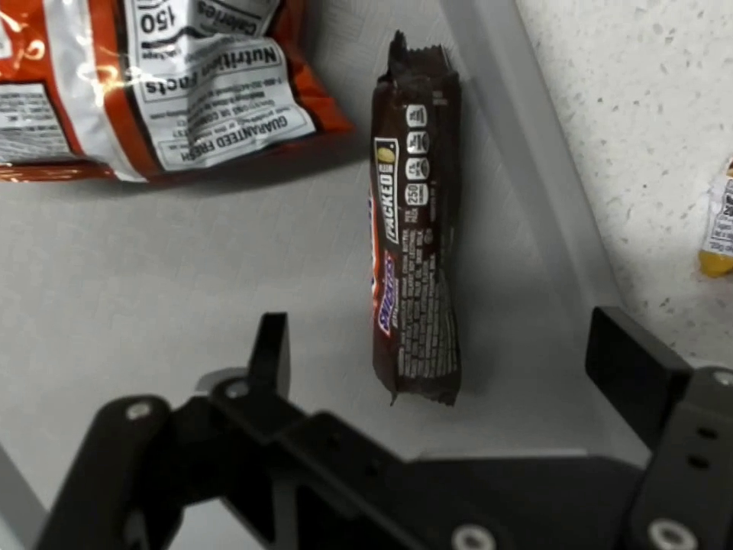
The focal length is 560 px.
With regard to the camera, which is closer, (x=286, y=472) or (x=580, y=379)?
(x=286, y=472)

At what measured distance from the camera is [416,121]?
7.20 inches

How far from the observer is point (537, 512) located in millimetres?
83

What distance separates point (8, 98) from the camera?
0.158 m

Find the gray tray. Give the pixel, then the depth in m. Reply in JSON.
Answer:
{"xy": [108, 305], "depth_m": 0.239}

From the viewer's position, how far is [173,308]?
0.782 ft

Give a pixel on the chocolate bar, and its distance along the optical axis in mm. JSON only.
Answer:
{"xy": [417, 244], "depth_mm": 193}

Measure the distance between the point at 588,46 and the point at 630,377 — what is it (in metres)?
0.126

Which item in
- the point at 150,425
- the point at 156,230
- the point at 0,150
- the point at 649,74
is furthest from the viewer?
the point at 156,230

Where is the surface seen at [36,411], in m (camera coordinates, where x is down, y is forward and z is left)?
(0.065, 0.257, 0.157)

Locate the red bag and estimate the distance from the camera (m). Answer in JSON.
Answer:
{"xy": [146, 88], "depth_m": 0.158}

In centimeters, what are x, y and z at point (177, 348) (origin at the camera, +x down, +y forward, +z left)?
(3.3, 24.4, 8.4)

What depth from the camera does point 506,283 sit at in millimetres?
229

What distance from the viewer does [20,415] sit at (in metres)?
0.258

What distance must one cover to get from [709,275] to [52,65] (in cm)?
23.8

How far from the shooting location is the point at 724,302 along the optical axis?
0.758 ft

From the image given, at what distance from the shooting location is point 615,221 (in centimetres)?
22.3

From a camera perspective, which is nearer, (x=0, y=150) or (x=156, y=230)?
(x=0, y=150)
